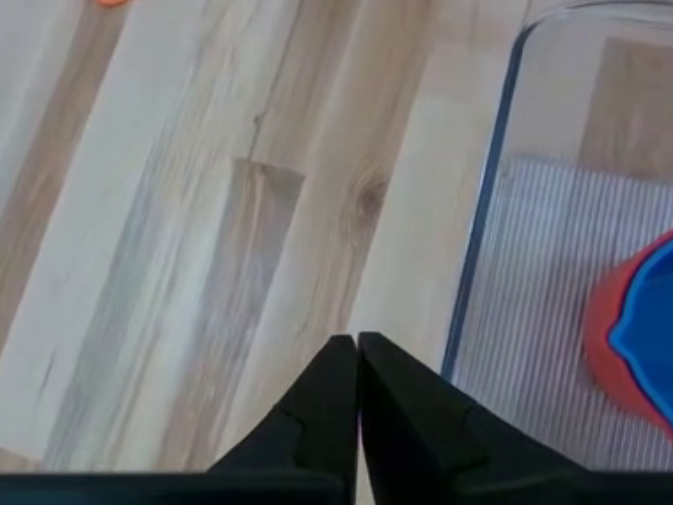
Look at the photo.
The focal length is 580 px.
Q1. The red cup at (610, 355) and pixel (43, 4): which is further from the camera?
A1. Pixel (43, 4).

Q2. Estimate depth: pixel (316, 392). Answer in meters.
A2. Roughly 0.078 meters.

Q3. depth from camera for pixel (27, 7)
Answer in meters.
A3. Roughly 0.338 meters.

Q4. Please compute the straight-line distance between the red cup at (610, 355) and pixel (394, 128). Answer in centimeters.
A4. Roughly 15.2 centimeters.

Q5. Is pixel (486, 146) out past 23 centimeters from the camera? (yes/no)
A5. Yes.

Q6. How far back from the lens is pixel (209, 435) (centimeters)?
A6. Roughly 28.4 centimeters.

